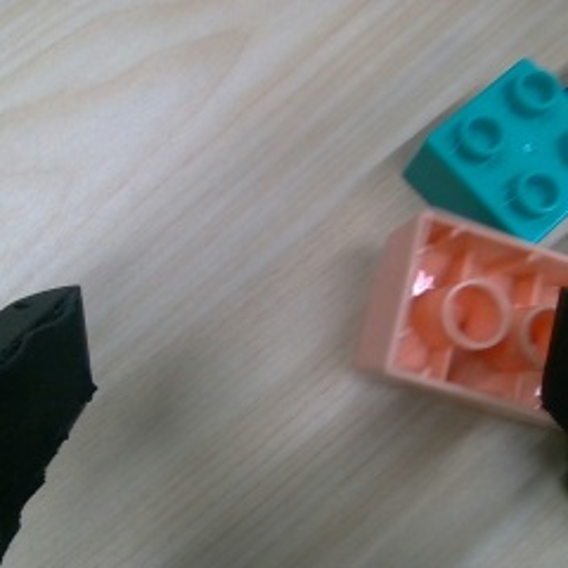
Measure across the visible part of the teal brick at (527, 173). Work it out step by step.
Physical span ≈ 3.1 cm
Endpoints: (463, 109), (566, 213)
Span in the image = √((566 − 463)² + (213 − 109)²) = 146 px
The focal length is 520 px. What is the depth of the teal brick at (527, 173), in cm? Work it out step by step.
Distance = focal length × physical span / span in the image = 520 × 3.1 / 146 = 11.0 cm
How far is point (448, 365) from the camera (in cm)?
10.2
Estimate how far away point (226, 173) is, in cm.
12.6
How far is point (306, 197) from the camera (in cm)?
12.5
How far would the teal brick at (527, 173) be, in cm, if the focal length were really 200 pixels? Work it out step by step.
Distance = focal length × physical span / span in the image = 200 × 3.1 / 146 = 4.2 cm
